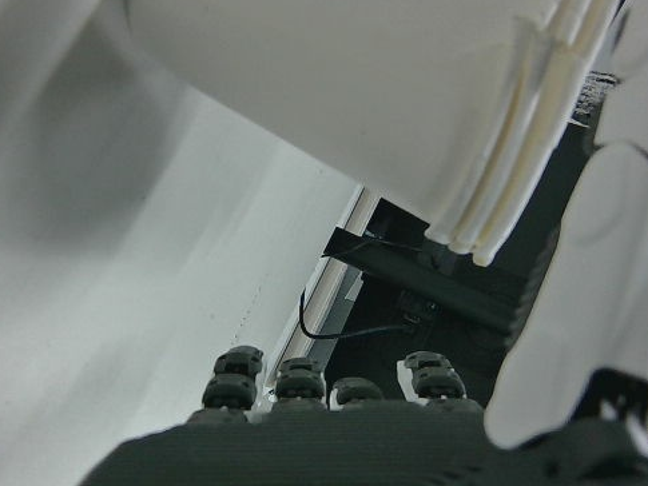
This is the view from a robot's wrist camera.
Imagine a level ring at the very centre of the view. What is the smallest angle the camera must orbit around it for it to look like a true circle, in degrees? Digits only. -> 78
